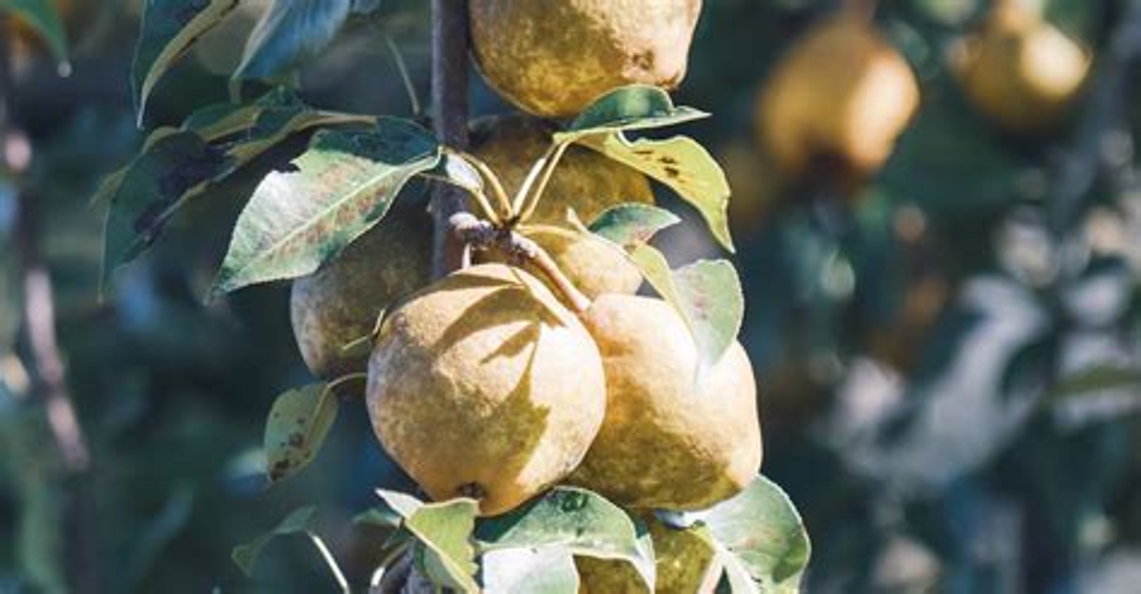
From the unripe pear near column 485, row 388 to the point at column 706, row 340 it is 67 mm.
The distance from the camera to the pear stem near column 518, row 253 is 1043 mm.
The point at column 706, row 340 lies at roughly 1014 mm from the camera.
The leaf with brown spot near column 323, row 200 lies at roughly 1039 mm from the camera.
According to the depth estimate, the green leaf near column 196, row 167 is 1091 mm from the camera.
